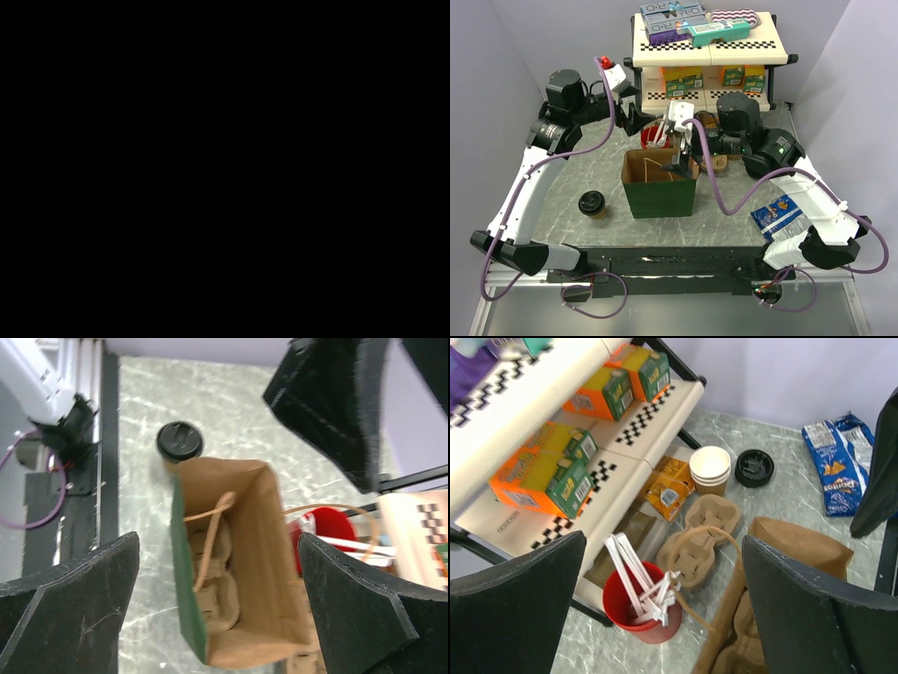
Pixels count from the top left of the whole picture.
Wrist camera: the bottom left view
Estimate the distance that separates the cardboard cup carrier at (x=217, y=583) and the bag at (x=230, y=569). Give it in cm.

Approx. 3.6 centimetres

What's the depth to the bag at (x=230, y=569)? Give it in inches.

Approx. 20.5 inches

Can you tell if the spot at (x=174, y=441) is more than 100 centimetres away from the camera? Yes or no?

No

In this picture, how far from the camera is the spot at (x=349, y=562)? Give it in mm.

Approx. 99 millimetres

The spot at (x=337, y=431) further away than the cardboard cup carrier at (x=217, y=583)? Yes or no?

No

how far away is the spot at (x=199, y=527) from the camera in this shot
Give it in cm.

Approx. 52.8 centimetres

